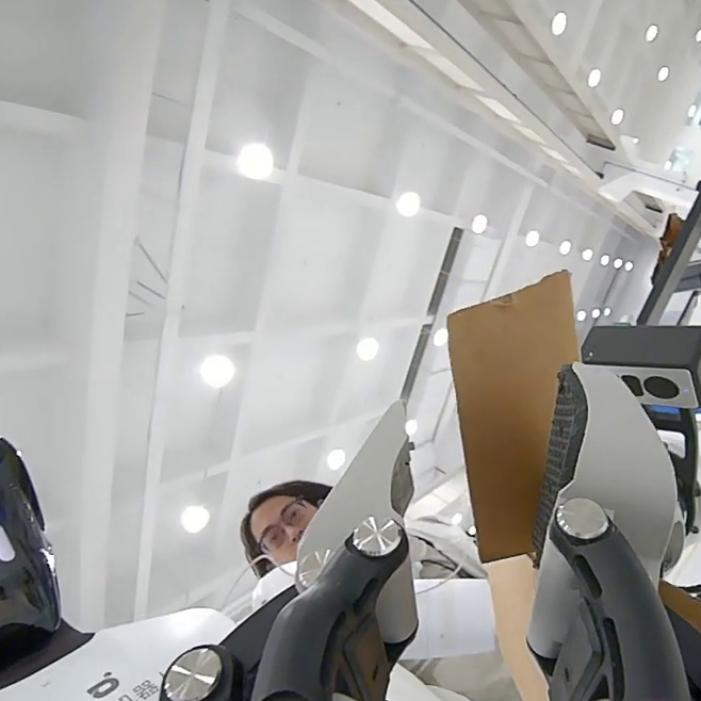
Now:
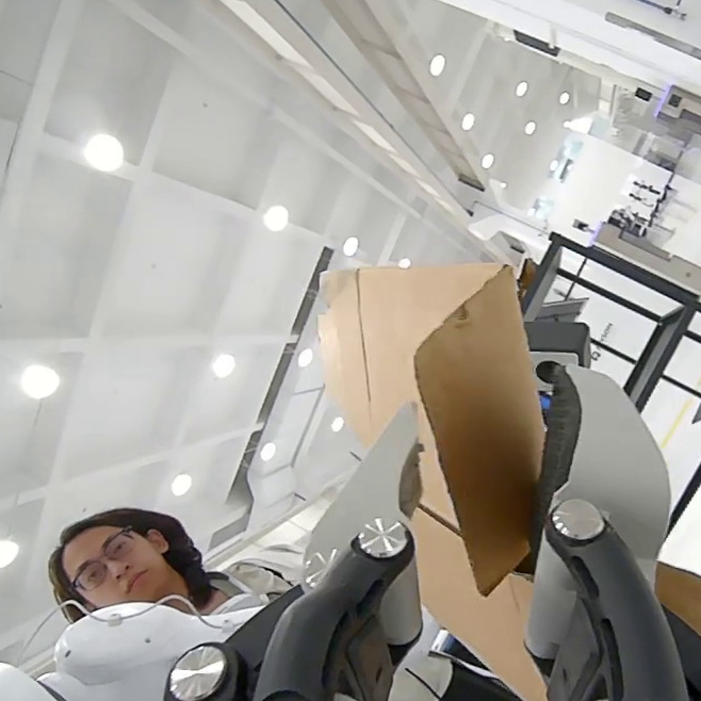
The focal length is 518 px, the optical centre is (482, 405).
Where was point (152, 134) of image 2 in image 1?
[296, 139]
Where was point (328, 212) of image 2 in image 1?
[456, 193]
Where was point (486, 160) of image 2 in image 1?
[615, 116]
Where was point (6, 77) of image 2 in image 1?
[173, 99]
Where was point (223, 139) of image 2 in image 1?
[358, 133]
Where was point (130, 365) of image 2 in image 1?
[295, 351]
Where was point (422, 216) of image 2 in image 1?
[550, 185]
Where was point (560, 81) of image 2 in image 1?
[696, 17]
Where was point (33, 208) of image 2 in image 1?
[207, 216]
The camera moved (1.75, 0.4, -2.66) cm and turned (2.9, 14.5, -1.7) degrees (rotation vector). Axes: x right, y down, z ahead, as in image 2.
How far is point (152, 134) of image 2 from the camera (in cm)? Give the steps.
Match in image 1: (296, 139)
Lens distortion: too large to triangulate
Estimated depth ≈ 326.1 cm
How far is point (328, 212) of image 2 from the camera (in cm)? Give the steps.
Match in image 1: (456, 193)
Lens distortion: small
With the camera's turn undone = (456, 193) rotated by (-2.9, -14.5, 1.7) degrees = (328, 212)
Shift in x = 328 - 328 = 0 px, too small to triangulate
Estimated depth ≈ 494.5 cm
